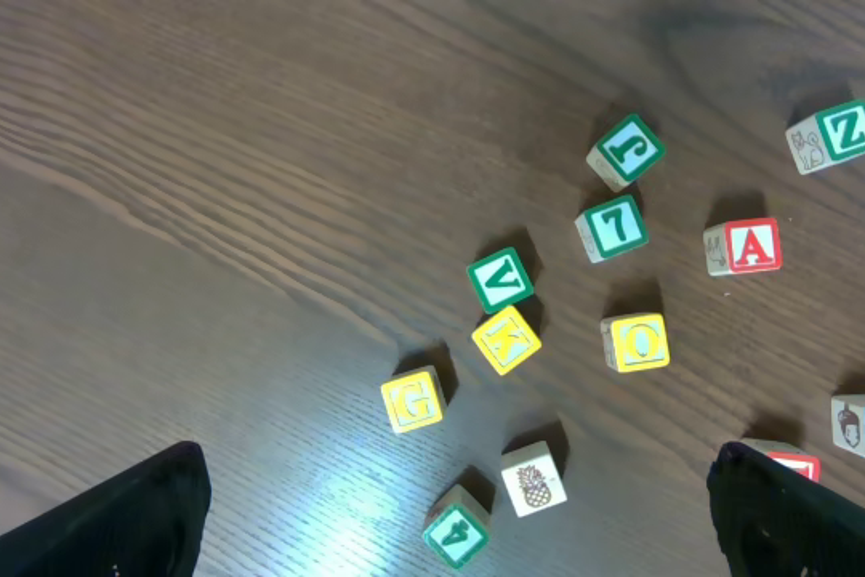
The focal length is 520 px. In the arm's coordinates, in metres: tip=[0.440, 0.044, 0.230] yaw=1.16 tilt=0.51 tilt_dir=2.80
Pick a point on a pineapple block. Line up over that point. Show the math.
Pineapple block: at (531, 473)
Where the gripper would land: (466, 361)
Error right in the image ≈ 0.037 m
Error up in the image ≈ -0.060 m
Image right, in the arm's axes = (cos(yaw), sin(yaw)) = (cos(1.16), sin(1.16)) = (0.399, 0.917)
Image up, in the arm's axes = (-sin(yaw), cos(yaw)) = (-0.917, 0.399)
Move = error right · image right + error up · image up = 0.037 · (0.399, 0.917) + (-0.060) · (-0.917, 0.399) = (0.070, 0.010) m
New position = tip + move = (0.440, 0.044) + (0.070, 0.010) = (0.510, 0.054) m
Distance to move = √(0.070² + 0.010²) = 0.071 m
Already lined up (within 0.02 m)? 0.071 ≥ 0.02, so no
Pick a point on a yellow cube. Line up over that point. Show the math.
Yellow cube: at (508, 343)
Where the gripper would land: (466, 361)
Error right in the image ≈ 0.024 m
Error up in the image ≈ 0.014 m
Image right, in the arm's axes = (cos(yaw), sin(yaw)) = (cos(1.16), sin(1.16)) = (0.399, 0.917)
Image up, in the arm's axes = (-sin(yaw), cos(yaw)) = (-0.917, 0.399)
Move = error right · image right + error up · image up = 0.024 · (0.399, 0.917) + 0.014 · (-0.917, 0.399) = (-0.003, 0.028) m
New position = tip + move = (0.440, 0.044) + (-0.003, 0.028) = (0.437, 0.072) m
Distance to move = √((-0.003)² + 0.028²) = 0.028 m
Already lined up (within 0.02 m)? 0.028 ≥ 0.02, so no
